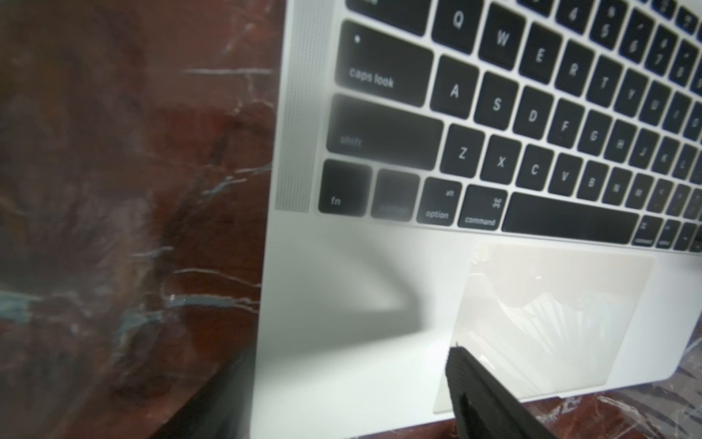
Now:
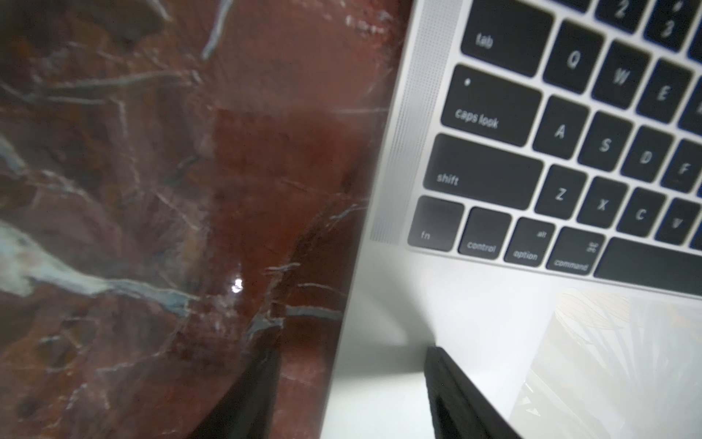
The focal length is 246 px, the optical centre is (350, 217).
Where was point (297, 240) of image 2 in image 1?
[165, 220]
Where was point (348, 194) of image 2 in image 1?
[221, 166]
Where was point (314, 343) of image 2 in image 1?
[205, 335]
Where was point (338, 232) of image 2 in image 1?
[215, 209]
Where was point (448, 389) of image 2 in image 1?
on the gripper
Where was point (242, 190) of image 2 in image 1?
[81, 164]
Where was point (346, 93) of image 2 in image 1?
[200, 50]
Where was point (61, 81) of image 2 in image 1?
out of view
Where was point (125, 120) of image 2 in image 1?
out of view
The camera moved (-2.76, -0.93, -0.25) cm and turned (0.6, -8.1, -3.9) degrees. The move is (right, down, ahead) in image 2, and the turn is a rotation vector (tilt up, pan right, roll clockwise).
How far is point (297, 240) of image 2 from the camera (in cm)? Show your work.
Match in image 1: (165, 220)
Lens distortion: small
Corrected for the turn = (165, 220) rotated by (-0.6, 8.1, 3.9) degrees = (215, 212)
Shift in x = 215 - 297 = -82 px
Pixels from centre = 215 - 350 = -135 px
Depth = (focal length * move right - pixels from centre * move ahead) / shift = (246 * (-2.76) - (-135) * (-0.25)) / (-82) = (-678.96 - 33.75) / (-82) = -712.71 / (-82) = 8.7 cm
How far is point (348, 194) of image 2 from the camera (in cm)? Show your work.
Match in image 1: (221, 166)
Lens distortion: small
Corrected for the turn = (221, 166) rotated by (-0.6, 8.1, 3.9) degrees = (266, 165)
Shift in x = 266 - 348 = -82 px
Pixels from centre = 266 - 350 = -84 px
Depth = (focal length * move right - pixels from centre * move ahead) / shift = (246 * (-2.76) - (-84) * (-0.25)) / (-82) = (-678.96 - 21) / (-82) = -699.96 / (-82) = 8.5 cm
